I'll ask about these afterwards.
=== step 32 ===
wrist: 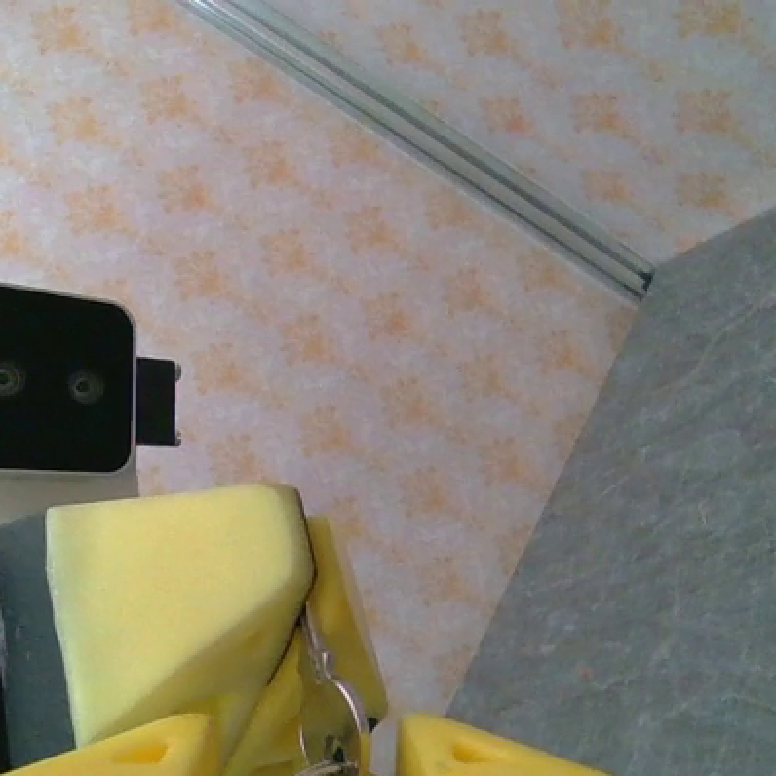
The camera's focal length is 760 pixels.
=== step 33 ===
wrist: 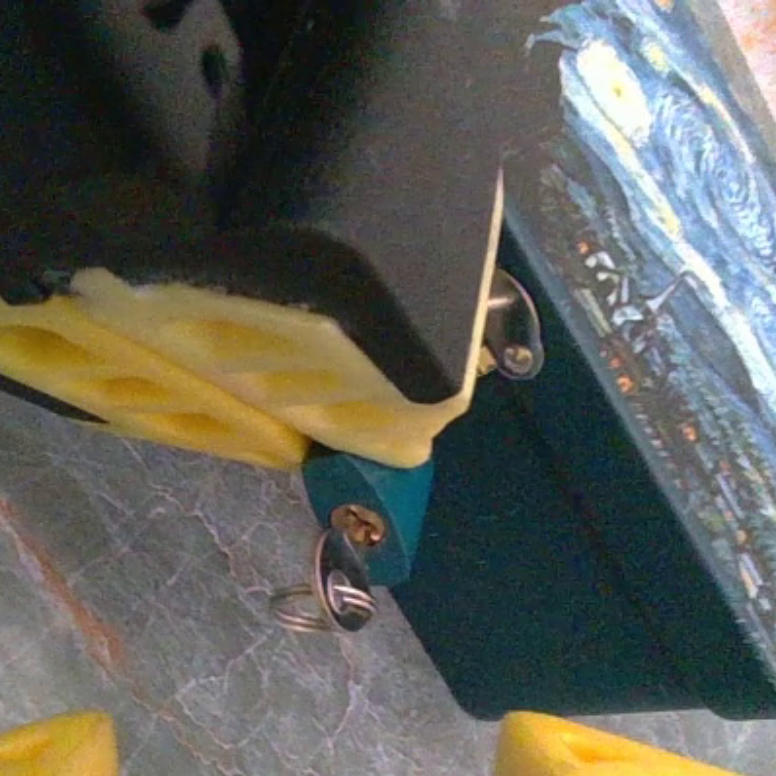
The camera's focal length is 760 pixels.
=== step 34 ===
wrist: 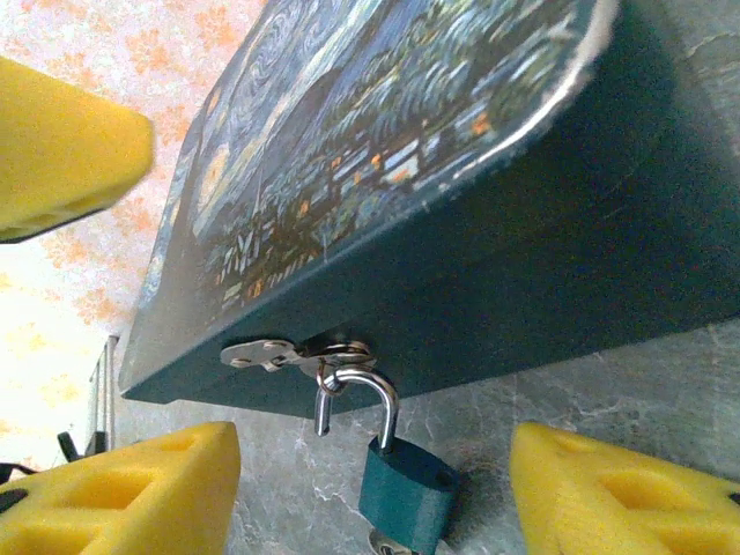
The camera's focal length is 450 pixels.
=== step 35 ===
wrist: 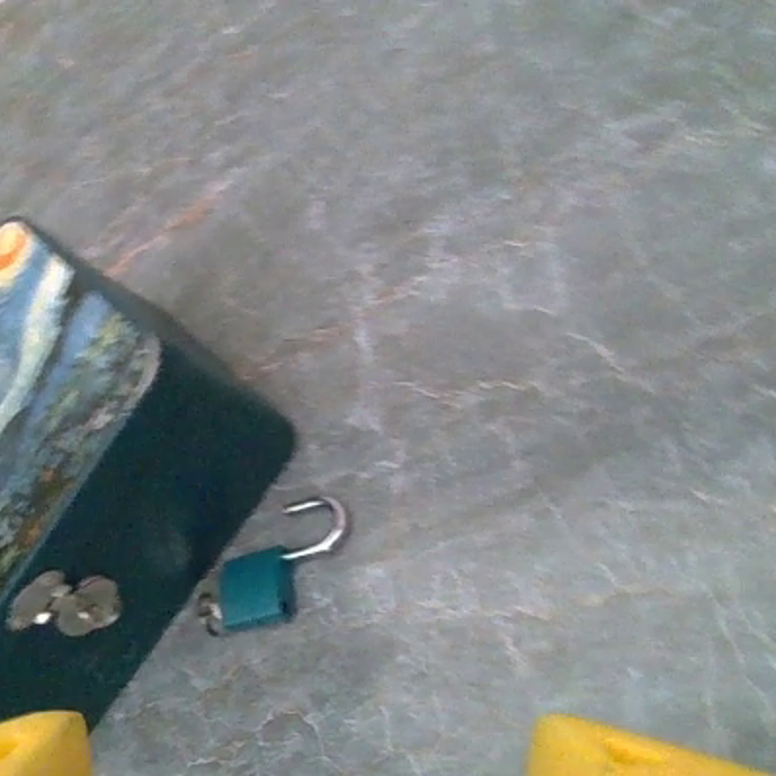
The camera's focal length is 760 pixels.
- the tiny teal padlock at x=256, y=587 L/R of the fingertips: left
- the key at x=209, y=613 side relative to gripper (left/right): left
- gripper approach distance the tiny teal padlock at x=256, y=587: 14.1 cm
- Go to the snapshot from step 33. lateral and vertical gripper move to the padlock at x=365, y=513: 0.8 cm to the right, 1.9 cm up
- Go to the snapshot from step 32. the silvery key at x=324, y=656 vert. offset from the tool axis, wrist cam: 0.6 cm up
